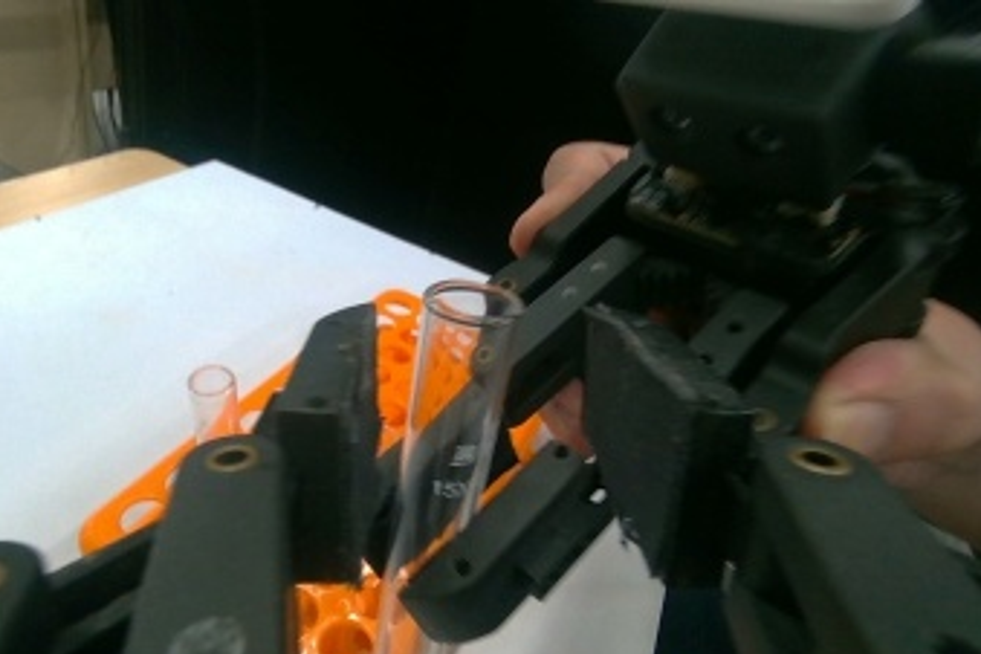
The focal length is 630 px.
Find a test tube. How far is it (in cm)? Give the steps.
Position in the image: (447, 455)
Edge pixels: (401, 484), (478, 496)
Size in pixels = √((478 − 401)² + (496 − 484)²) = 78 px
Real size ≈ 1.3 cm
Depth = focal length × real size / size in pixels = 630 × 1.3 / 78 = 10.5 cm
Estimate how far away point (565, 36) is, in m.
0.96
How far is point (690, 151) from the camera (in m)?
0.14
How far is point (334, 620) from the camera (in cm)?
21.7
